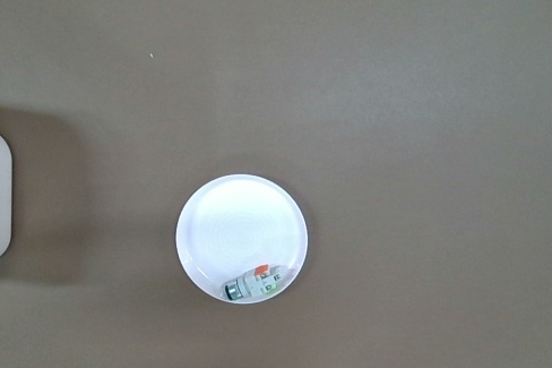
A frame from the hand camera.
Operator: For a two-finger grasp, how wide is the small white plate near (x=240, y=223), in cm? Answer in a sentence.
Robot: For the small white plate near (x=240, y=223), the width is 18.4 centimetres.
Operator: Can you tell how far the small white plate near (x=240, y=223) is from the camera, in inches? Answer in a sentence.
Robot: The estimated depth of the small white plate near (x=240, y=223) from the camera is 24.4 inches.
